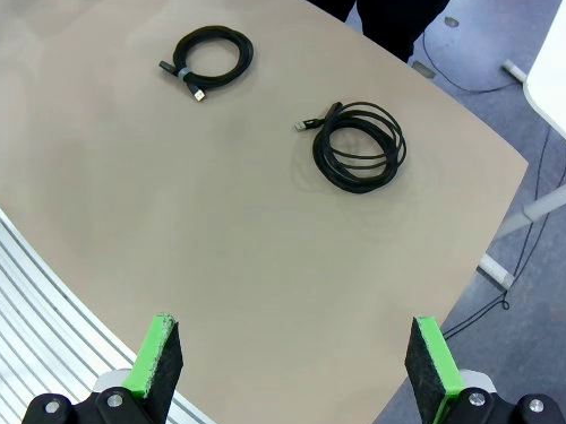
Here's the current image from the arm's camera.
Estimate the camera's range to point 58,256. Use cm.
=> Its depth is about 51.0 cm.
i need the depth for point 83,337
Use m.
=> Around 0.614 m.
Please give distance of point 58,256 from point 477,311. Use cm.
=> It comes to 140.5 cm.
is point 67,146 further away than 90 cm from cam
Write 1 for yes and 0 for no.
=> 0
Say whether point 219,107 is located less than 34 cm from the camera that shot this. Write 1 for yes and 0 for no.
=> 0
